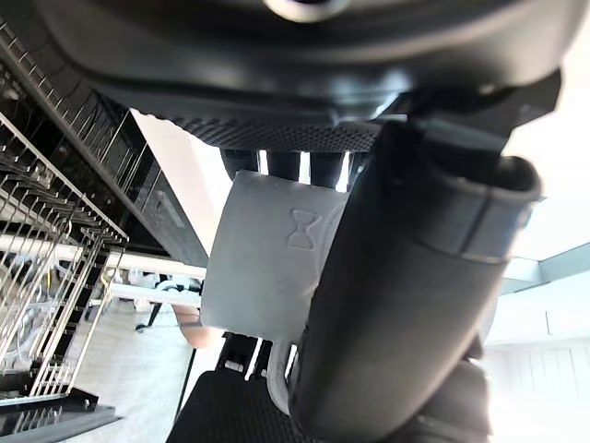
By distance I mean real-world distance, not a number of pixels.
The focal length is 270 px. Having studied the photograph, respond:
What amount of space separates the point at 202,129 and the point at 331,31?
49mm

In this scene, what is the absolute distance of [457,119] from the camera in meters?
0.044

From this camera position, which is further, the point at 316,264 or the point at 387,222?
the point at 316,264

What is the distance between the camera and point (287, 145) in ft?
0.270

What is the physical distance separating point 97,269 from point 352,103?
2.531ft

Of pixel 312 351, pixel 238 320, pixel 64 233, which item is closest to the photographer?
pixel 312 351

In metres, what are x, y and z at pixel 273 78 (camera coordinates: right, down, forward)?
(-0.006, -0.025, 0.045)

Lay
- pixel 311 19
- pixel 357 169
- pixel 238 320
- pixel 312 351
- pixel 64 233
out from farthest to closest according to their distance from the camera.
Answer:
pixel 64 233 > pixel 357 169 > pixel 238 320 > pixel 312 351 > pixel 311 19

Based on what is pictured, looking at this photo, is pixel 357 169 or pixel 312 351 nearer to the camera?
pixel 312 351

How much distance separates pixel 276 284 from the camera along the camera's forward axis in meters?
0.092

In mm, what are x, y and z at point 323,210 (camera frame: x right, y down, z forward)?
(6, -9, 100)

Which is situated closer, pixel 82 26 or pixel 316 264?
pixel 82 26

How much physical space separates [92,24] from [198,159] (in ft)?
0.822

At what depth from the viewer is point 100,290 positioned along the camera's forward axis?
0.629 m

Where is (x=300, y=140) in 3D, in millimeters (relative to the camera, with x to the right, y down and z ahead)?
(-2, -27, 79)

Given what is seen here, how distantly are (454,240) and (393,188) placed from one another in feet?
0.040

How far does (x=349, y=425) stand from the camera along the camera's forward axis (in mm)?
61

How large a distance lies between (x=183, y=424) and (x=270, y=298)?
3.06 inches

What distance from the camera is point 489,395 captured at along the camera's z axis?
0.062m

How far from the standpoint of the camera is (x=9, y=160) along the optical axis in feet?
1.226

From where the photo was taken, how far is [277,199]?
102 mm

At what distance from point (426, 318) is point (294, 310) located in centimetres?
5.1

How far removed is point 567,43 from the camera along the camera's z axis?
0.137ft
